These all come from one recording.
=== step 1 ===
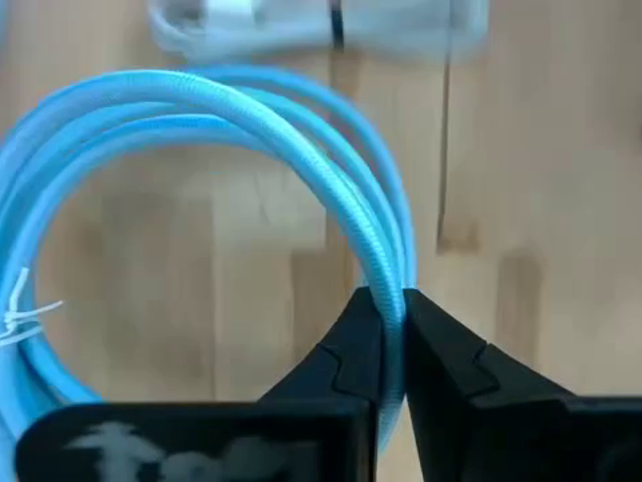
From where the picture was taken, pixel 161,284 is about 6.9in away.
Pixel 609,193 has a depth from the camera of 6.3in.
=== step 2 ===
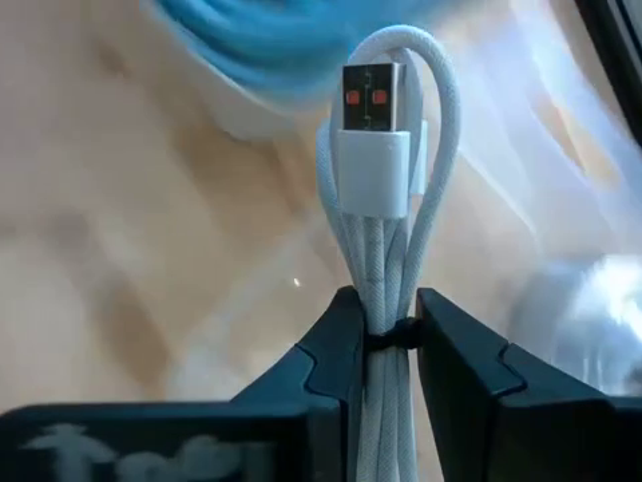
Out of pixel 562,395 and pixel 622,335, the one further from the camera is pixel 622,335.
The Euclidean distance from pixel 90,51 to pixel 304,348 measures 7.5in.
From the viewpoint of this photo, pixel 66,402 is 7.5in away.
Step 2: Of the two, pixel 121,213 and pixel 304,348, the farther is pixel 121,213.
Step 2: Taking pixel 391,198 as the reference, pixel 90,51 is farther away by 4.5in.
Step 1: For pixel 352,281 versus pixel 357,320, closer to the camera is pixel 357,320.
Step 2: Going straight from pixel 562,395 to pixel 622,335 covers 8.2in.
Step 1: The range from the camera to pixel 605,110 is 6.2in.
